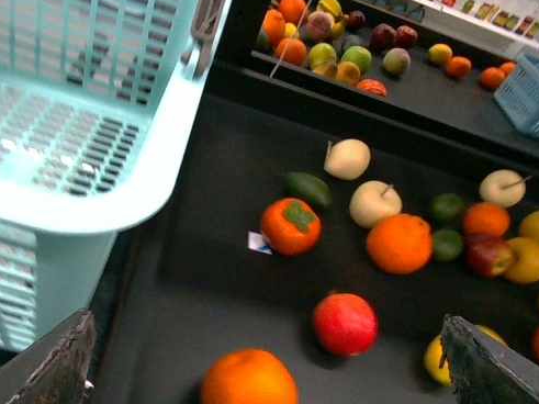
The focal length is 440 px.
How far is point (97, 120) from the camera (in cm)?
45.5
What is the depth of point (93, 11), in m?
0.400
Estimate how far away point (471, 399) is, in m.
0.089
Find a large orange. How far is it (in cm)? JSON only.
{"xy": [247, 388], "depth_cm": 43.0}
